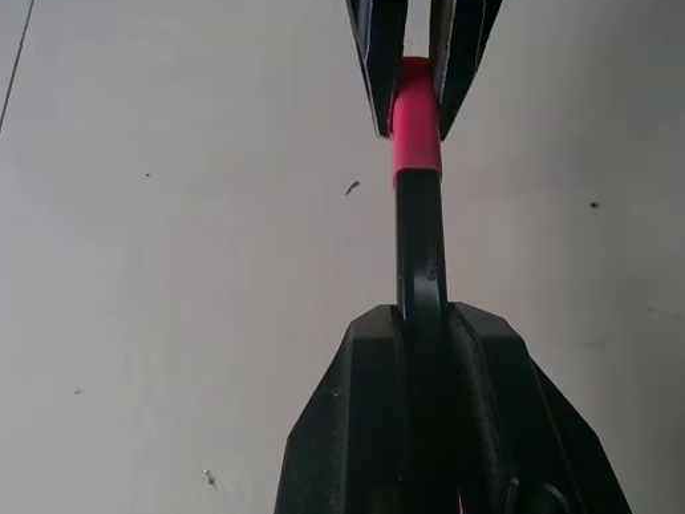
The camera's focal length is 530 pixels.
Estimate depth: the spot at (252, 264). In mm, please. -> Approximately 167 millimeters.
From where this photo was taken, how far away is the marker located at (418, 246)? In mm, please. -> Around 94 millimeters.
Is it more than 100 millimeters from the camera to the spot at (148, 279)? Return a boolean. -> true
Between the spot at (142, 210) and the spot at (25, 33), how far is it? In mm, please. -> About 133 millimeters, straight-line.
